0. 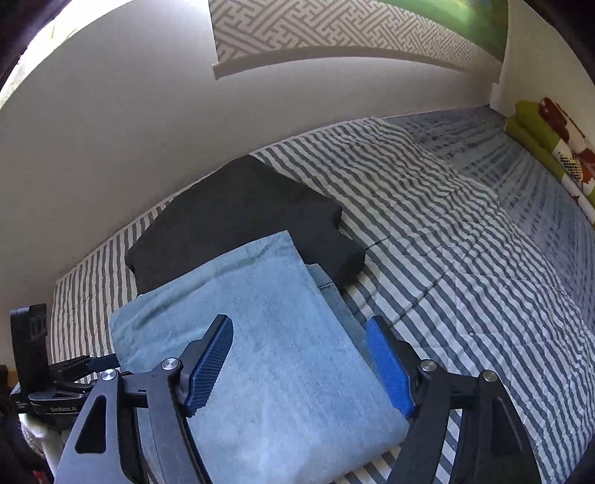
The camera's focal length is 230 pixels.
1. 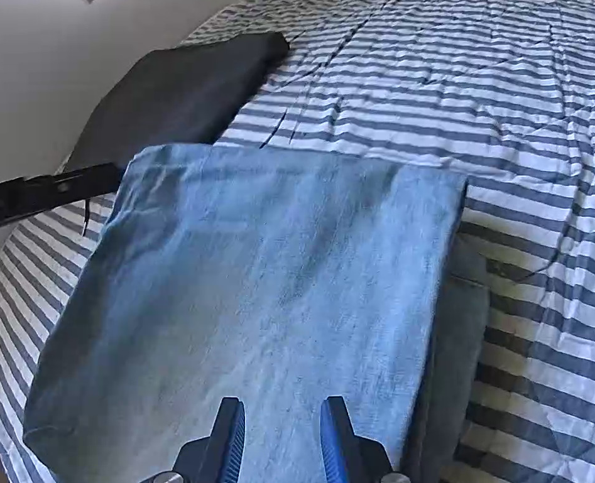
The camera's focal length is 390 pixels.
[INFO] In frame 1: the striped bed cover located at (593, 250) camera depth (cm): 18
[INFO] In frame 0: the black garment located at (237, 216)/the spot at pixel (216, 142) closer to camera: black garment located at (237, 216)
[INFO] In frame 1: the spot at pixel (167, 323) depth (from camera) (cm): 22
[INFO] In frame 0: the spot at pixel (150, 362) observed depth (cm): 19
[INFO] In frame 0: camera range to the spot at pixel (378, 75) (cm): 41
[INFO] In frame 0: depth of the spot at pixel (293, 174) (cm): 38
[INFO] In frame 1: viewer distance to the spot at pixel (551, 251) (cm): 19
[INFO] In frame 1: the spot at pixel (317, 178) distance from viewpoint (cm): 22
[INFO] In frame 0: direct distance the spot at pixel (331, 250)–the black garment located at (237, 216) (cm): 13
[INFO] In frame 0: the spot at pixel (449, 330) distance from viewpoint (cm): 22
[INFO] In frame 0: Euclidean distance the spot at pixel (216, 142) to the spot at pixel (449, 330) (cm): 48
